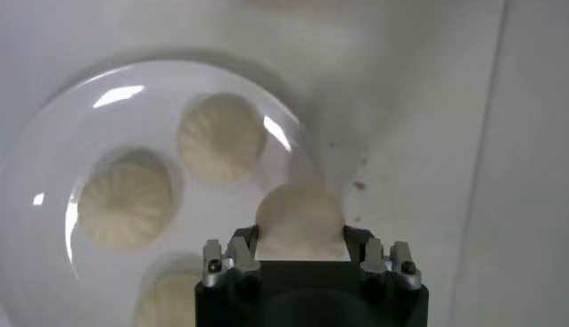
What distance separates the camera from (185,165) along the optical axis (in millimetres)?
319

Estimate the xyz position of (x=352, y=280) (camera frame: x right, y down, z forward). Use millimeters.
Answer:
(35, 60, 150)

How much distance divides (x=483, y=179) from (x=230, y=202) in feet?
1.112

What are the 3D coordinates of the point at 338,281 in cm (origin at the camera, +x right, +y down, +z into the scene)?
(2.8, 6.1, 15.0)

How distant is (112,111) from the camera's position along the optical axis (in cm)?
29.2

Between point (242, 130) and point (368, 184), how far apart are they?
17.1cm

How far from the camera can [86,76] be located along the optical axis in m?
0.302

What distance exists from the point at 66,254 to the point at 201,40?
10.45 inches

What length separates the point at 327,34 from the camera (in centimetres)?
34.9

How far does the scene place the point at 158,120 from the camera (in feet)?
1.007

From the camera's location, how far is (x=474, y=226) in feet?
1.286

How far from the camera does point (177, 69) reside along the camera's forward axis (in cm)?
30.5

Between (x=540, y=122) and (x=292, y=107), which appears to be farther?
(x=540, y=122)

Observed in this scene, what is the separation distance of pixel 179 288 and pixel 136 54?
248mm

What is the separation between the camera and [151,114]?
11.95 inches

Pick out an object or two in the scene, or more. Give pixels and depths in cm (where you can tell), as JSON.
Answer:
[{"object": "held bun", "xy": [300, 219]}, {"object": "plate", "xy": [52, 167], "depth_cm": 28.7}]

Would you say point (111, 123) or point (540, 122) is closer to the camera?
point (111, 123)

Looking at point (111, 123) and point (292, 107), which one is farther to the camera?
point (292, 107)
